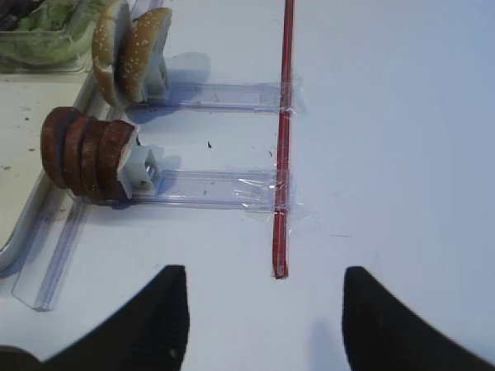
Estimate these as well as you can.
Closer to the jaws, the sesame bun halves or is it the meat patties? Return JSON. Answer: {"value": "meat patties"}
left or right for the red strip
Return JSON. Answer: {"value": "right"}
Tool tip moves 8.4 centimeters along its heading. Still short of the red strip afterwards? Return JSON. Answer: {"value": true}
